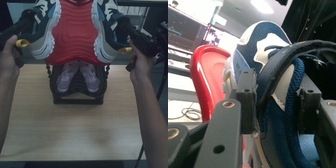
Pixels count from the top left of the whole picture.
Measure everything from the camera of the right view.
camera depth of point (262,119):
3.5 inches
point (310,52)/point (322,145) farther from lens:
point (310,52)
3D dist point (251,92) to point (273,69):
0.8 inches
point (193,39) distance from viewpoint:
62.9 inches
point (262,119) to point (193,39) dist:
66.6 inches
